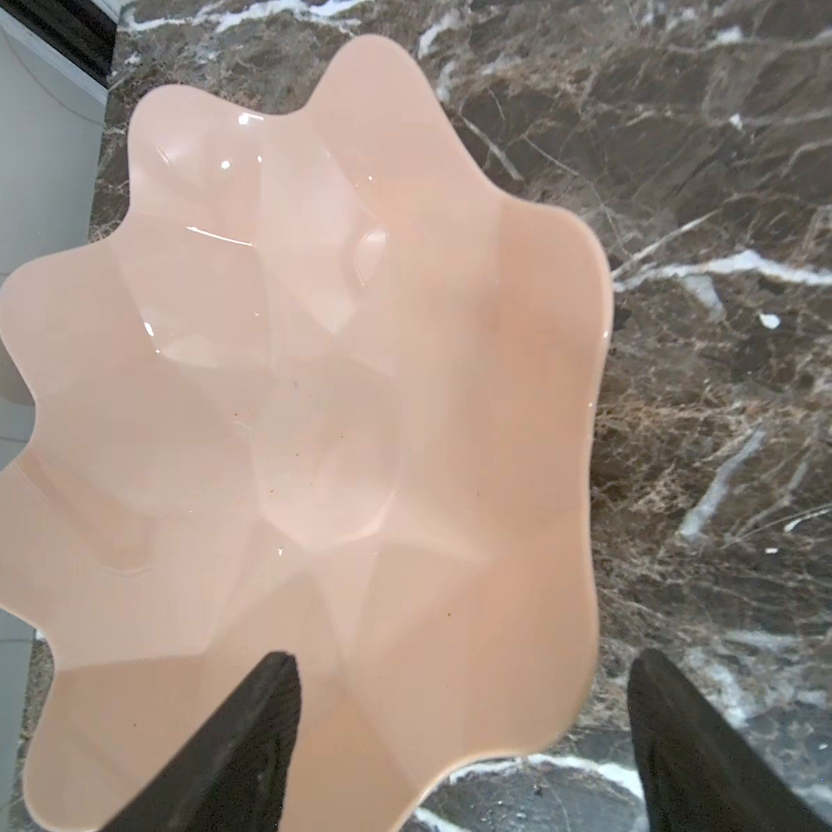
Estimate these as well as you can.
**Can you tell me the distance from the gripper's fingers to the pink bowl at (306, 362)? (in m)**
approx 0.164 metres

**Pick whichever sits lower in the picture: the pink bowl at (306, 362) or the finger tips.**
the finger tips

